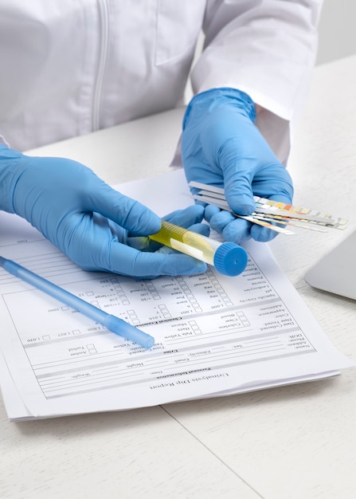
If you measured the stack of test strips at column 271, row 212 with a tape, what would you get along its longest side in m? 0.125
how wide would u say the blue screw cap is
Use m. 0.024
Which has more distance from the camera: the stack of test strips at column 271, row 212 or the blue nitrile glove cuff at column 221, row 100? blue nitrile glove cuff
